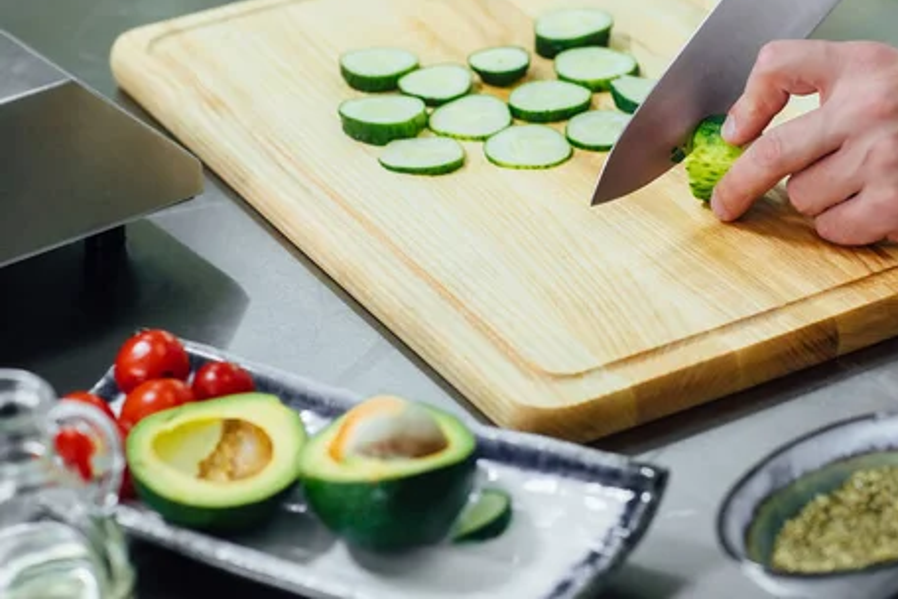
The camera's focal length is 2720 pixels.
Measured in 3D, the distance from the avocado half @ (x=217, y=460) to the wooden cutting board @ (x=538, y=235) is 0.3 meters.
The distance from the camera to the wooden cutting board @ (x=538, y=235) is 1.3 meters.
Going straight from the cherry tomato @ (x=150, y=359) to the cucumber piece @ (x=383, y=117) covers 0.3 meters.
